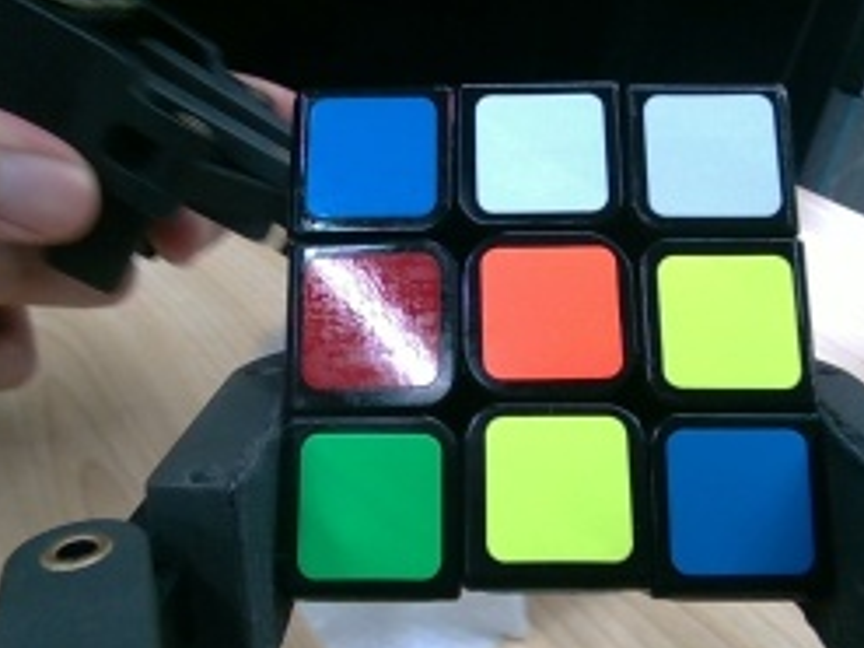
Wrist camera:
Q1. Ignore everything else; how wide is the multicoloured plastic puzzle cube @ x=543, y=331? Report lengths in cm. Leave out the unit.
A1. 5.9

